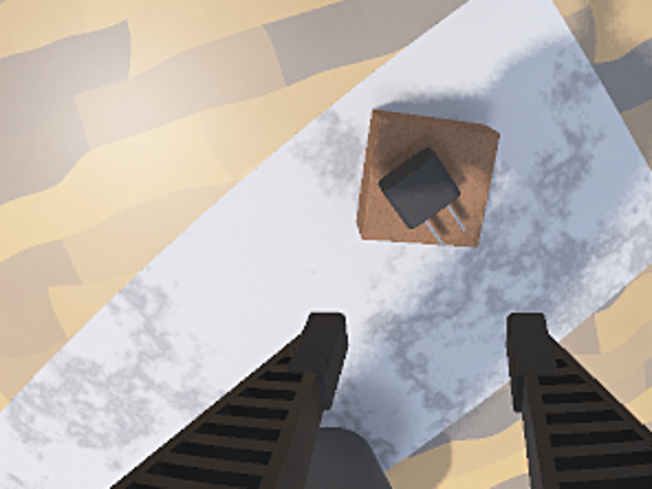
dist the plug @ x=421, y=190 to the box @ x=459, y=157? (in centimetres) 3
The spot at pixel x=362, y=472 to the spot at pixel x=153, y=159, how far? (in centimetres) 20
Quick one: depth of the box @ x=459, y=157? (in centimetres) 27
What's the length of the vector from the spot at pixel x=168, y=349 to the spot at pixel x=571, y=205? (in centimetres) 25
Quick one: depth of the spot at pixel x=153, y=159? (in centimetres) 29
